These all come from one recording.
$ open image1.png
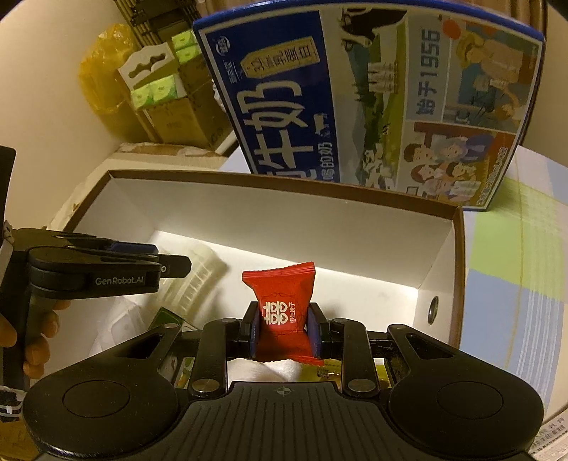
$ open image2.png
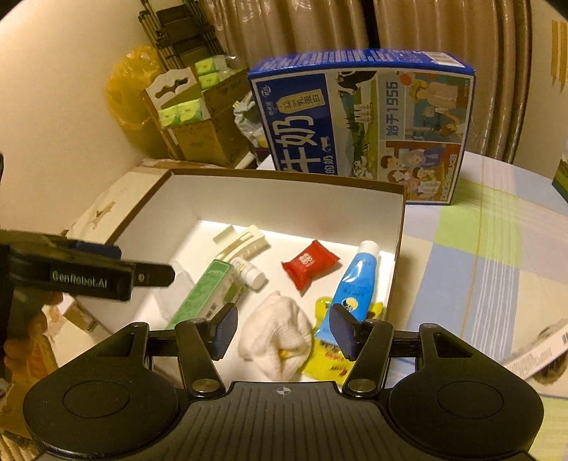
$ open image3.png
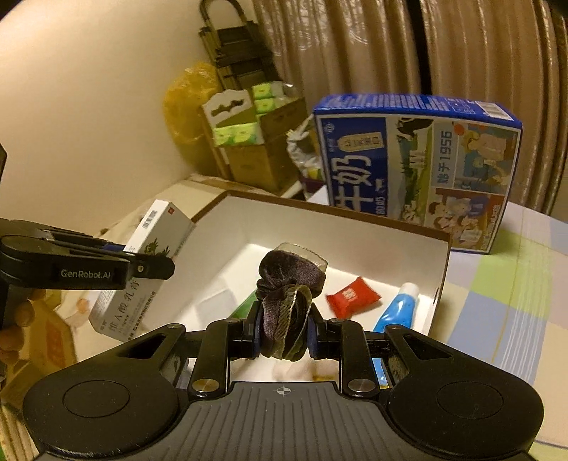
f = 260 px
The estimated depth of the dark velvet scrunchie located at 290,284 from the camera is 12.4 cm.
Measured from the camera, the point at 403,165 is 31.3 cm away.
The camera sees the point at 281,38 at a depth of 143.3 cm.
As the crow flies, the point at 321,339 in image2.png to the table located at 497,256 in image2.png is 28.5 cm.
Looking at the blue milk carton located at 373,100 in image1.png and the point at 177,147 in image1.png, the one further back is the point at 177,147 in image1.png.
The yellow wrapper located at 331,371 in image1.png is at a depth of 18.7 cm.
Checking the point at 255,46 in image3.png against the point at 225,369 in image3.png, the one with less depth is the point at 225,369 in image3.png.
